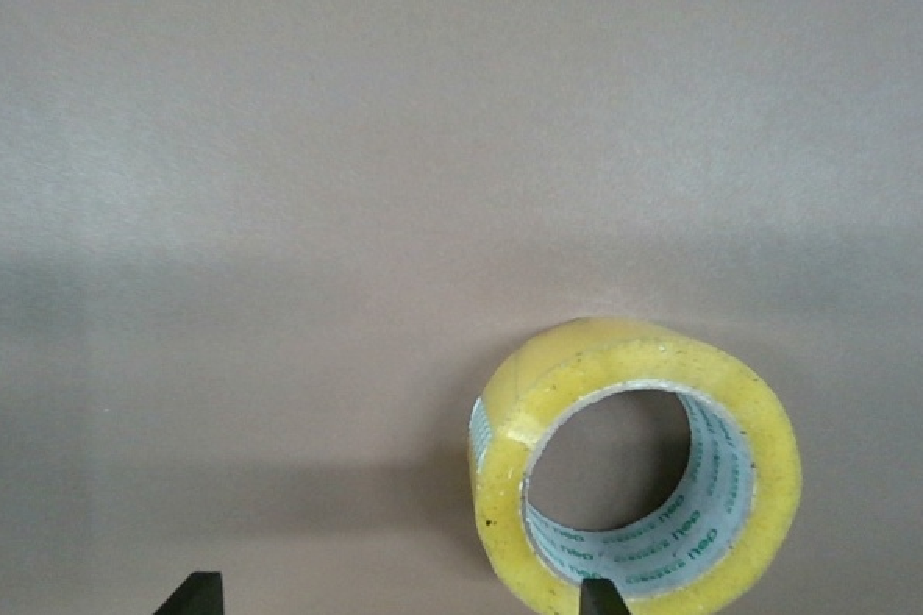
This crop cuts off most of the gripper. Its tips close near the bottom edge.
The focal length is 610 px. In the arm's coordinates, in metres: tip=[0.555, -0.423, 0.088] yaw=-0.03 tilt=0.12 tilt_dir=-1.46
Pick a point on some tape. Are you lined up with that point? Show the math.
Tape: pixel (683, 561)
Spot straight below the gripper: (411, 486)
Gap right in the image ~ 0.099 m
Gap up in the image ~ -0.016 m
Image right, in the arm's axes = (cos(yaw), sin(yaw)) = (cos(-0.03), sin(-0.03)) = (1.000, -0.030)
Image up, in the arm's axes = (-sin(yaw), cos(yaw)) = (0.030, 1.000)
Move = gap right * image right + gap up * image up = 0.099 * (1.000, -0.030) + (-0.016) * (0.030, 1.000) = (0.099, -0.019) m
Goal = tip + move = (0.555, -0.423) + (0.099, -0.019) = (0.654, -0.442) m
Distance to move = sqrt(0.099**2 + (-0.019)**2) = 0.101 m
Lined up (within 0.02 m)? 0.101 >= 0.02, so no
